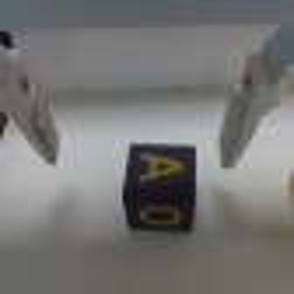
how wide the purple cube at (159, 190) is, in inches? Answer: 1.3 inches
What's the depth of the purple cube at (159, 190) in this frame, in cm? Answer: 17.7 centimetres
